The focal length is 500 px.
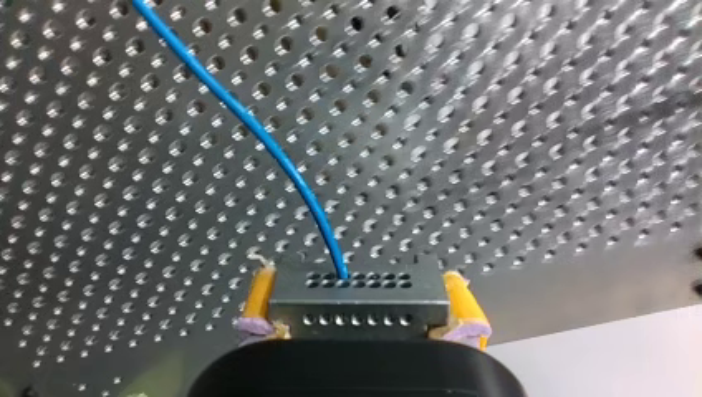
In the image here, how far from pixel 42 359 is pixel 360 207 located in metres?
0.271

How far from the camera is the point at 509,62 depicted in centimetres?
28.0

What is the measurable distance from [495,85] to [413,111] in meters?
0.049

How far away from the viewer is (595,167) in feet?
0.999

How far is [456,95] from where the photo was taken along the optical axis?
286 mm

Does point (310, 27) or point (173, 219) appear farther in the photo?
point (173, 219)

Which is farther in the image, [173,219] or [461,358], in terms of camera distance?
[173,219]

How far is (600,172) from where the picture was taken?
12.06 inches

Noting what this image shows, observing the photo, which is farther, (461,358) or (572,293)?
(572,293)

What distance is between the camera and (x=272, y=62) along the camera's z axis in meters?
0.279

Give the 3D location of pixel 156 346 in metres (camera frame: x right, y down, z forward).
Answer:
(-0.145, 0.099, 0.370)

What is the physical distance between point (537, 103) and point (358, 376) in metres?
0.253

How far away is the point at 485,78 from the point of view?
0.282m

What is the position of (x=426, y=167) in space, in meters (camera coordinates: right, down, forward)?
(0.045, -0.027, 0.305)

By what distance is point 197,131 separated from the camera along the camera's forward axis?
11.70 inches

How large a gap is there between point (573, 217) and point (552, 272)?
4.2 cm

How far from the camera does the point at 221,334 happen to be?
1.195 ft

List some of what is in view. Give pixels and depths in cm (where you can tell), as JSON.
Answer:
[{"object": "grey connector", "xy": [356, 311], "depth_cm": 10.9}, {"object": "blue cable", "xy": [249, 124]}]
